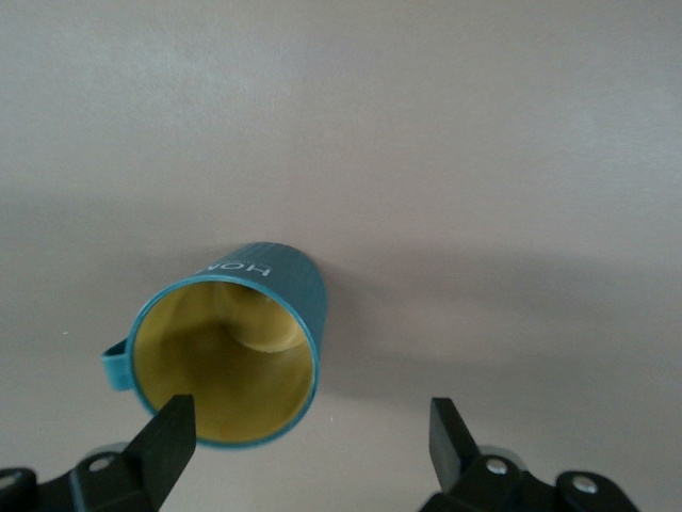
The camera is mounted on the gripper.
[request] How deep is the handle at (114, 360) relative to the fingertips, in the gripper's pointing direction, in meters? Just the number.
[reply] 0.030
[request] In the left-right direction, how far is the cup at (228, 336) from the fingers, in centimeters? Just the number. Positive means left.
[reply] +6.4
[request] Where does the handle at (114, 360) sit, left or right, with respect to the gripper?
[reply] left
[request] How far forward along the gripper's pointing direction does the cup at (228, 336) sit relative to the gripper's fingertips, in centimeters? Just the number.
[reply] 10.9
